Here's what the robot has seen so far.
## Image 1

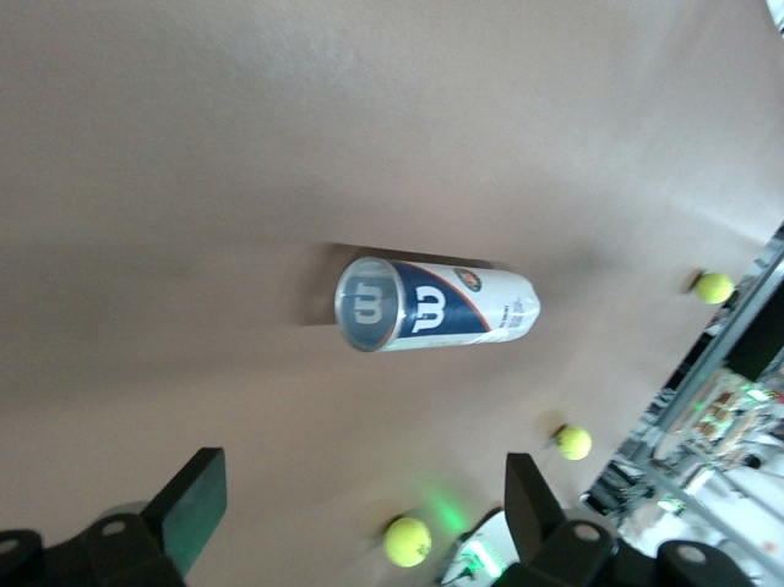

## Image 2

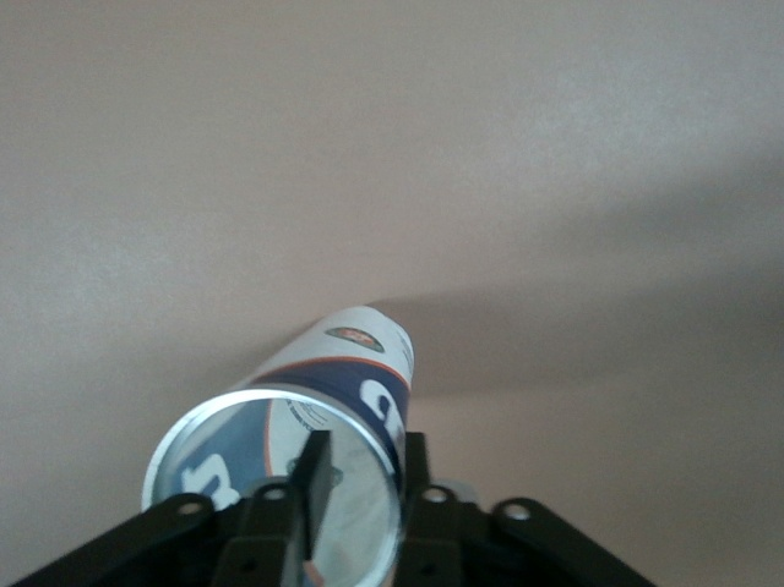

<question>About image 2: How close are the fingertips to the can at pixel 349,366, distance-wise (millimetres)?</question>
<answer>About 41 millimetres from the can at pixel 349,366.</answer>
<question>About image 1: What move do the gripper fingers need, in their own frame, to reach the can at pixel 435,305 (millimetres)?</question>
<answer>Approximately 41 millimetres right, 39 millimetres up and 210 millimetres forward.</answer>
